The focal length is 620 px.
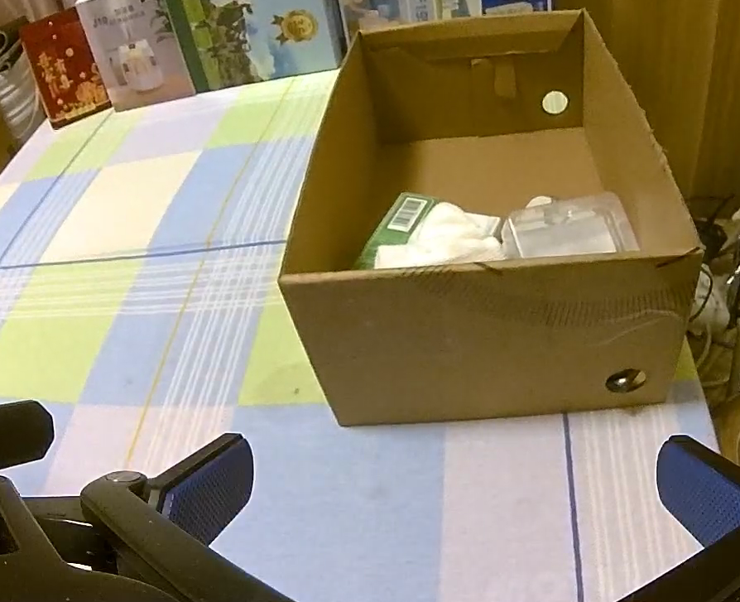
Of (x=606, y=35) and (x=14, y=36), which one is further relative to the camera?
(x=14, y=36)

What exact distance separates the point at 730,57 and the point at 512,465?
0.825 metres

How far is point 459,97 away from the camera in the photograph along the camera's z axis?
573 mm

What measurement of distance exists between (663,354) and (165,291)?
413mm

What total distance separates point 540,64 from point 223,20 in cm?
42.4

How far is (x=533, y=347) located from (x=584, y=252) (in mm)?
127

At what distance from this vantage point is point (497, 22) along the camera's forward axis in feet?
1.674

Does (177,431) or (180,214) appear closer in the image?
(177,431)

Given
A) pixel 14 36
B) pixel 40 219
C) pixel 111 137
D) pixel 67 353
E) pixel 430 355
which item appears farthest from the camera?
pixel 14 36

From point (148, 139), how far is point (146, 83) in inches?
4.36

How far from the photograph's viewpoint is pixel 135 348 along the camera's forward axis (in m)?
0.493

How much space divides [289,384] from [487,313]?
0.179 meters

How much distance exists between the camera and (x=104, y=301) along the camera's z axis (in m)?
0.543

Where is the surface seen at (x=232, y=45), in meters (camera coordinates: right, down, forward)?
(-0.189, -0.331, 0.752)

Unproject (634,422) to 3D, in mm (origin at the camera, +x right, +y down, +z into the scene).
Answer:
(162, 77, 354)

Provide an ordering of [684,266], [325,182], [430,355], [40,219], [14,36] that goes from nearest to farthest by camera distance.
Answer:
[684,266] < [430,355] < [325,182] < [40,219] < [14,36]

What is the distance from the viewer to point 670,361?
0.326 meters

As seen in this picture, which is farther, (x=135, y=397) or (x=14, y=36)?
(x=14, y=36)

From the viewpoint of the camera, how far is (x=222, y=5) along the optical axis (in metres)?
0.711

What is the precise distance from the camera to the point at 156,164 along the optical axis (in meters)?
0.699

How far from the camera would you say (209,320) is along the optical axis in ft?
1.637

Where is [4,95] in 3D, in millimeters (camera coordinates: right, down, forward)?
(-1062, -566, 1477)

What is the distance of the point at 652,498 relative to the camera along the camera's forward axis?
31.7 centimetres
